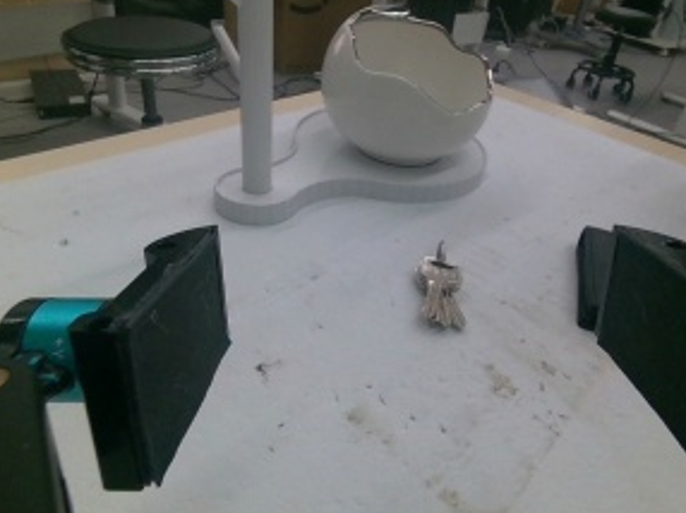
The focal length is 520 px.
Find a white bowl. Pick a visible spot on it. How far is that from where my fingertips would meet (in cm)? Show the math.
Where the fingertips would meet: at (411, 286), depth ~ 11.4 cm
White bowl: at (404, 82), depth ~ 35.1 cm
Forward = object depth - fingertip depth = 35.1 - 11.4 = 23.7 cm
Right of the fingertips ~ 1.5 cm
Down from the fingertips ~ -12.2 cm
Distance = sqrt(forward**2 + right**2 + down**2) = sqrt(23.7**2 + 1.5**2 + (-12.2)**2) = 26.7 cm
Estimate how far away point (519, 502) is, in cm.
20.7
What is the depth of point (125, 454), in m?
0.071
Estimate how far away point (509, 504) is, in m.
0.205
